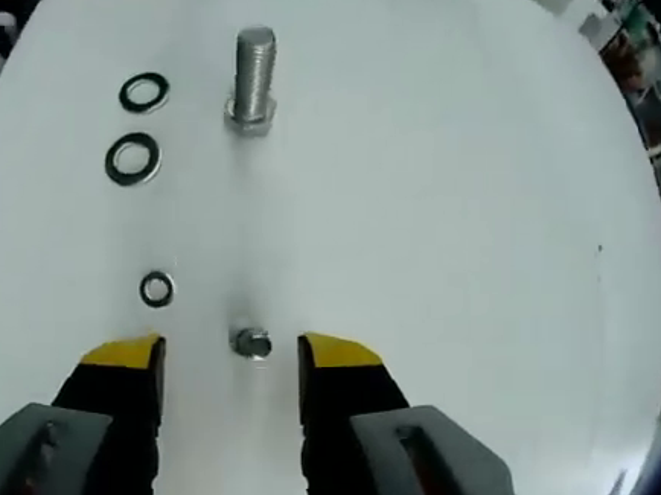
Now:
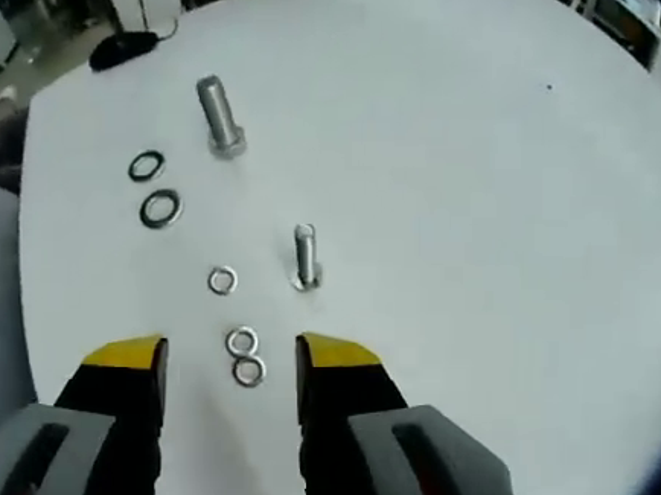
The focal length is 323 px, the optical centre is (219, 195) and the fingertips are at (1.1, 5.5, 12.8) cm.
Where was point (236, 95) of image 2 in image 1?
[286, 52]
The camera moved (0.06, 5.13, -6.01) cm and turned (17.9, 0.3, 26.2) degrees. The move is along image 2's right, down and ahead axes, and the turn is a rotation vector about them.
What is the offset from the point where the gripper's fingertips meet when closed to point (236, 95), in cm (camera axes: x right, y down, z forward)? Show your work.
Same point in image 1: (286, 52)
Lens distortion: too large to triangulate
Depth by eye ~ 31.1 cm
Right of the camera ~ 1.7 cm
Down from the camera ~ -10.0 cm
From the fingertips = (right, down, depth) - fingertips = (1.7, -10.0, 31.1) - (1.1, 5.5, 12.8) = (0.6, -15.5, 18.3) cm
Is that point where the fingertips would close? no
